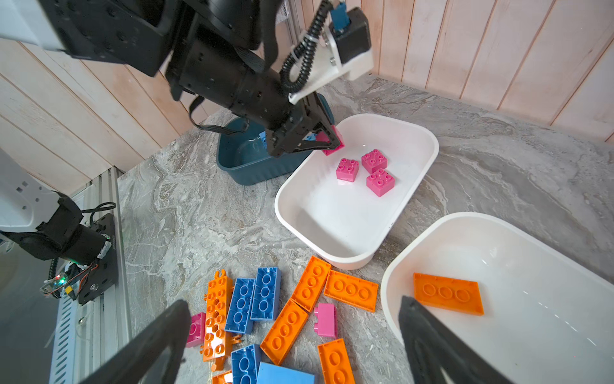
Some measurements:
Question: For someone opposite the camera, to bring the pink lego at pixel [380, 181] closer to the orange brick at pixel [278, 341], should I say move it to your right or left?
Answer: right

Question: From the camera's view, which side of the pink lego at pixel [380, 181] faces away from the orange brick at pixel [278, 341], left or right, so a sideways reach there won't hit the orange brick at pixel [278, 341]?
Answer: right

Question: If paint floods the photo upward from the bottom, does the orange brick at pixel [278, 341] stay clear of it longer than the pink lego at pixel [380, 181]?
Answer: no

